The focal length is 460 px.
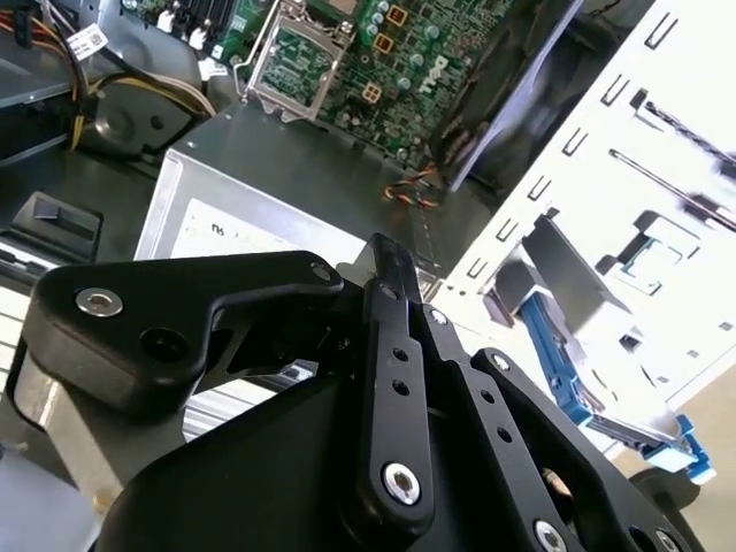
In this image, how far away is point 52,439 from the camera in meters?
0.070

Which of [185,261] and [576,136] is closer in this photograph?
[185,261]

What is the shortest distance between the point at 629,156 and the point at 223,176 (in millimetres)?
301

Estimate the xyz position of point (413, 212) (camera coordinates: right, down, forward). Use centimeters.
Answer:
(2.9, -4.0, 28.8)

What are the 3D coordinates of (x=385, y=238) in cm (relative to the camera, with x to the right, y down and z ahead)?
(0.7, -1.2, 15.6)

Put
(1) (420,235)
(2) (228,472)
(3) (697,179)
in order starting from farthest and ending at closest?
(3) (697,179), (1) (420,235), (2) (228,472)

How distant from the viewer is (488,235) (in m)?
0.201

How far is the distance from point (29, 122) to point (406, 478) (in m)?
0.302

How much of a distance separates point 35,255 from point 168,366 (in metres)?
0.202

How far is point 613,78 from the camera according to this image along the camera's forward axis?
16.8 centimetres

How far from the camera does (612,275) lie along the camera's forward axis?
39.2 centimetres

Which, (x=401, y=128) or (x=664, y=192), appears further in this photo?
(x=664, y=192)

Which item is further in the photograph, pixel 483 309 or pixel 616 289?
pixel 616 289

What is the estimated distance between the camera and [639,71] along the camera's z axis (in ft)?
0.543

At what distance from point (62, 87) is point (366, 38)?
19.2cm

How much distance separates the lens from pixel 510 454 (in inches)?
3.02

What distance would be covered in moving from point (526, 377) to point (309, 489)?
6.9 cm

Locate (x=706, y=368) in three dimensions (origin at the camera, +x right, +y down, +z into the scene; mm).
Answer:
(353, 97, 467)

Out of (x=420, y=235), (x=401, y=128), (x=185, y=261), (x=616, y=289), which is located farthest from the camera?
(x=616, y=289)

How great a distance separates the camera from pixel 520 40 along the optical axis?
0.212 metres

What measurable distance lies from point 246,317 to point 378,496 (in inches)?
1.89

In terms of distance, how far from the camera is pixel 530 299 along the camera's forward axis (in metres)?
0.371

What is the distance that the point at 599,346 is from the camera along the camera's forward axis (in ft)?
1.173
